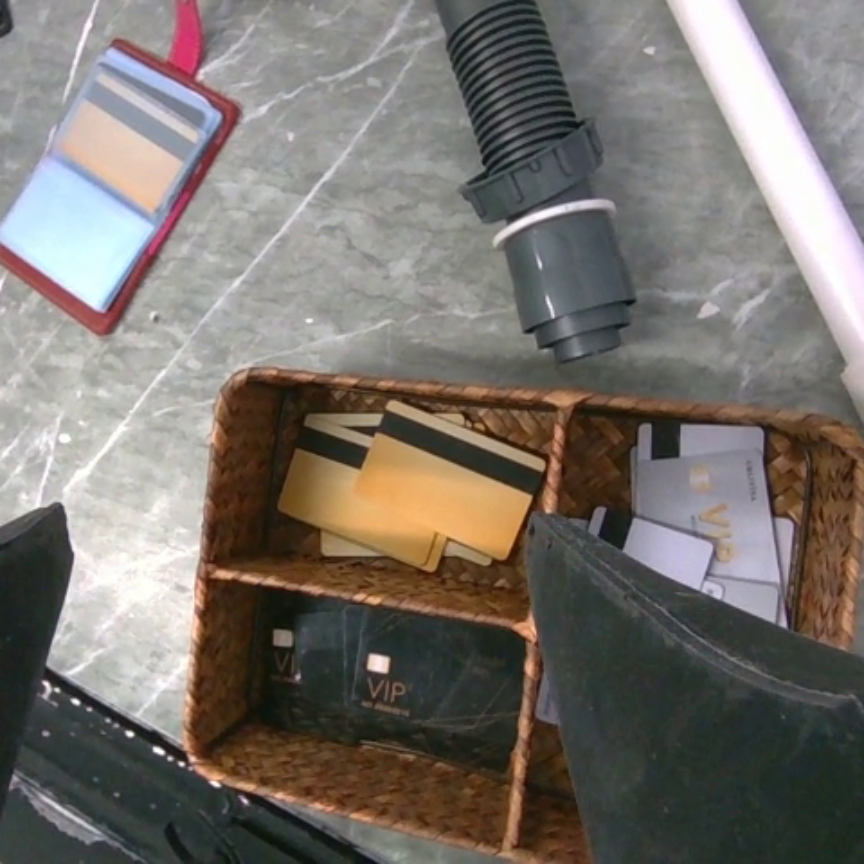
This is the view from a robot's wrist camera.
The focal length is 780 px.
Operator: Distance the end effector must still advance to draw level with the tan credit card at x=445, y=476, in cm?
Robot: 15.7
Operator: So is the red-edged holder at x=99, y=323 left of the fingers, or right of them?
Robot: left
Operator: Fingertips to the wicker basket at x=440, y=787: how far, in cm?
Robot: 27.9
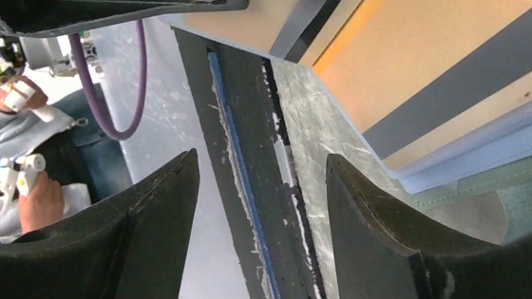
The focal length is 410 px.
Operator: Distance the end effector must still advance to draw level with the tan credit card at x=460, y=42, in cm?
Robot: 1.1
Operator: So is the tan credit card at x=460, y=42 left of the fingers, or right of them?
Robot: right
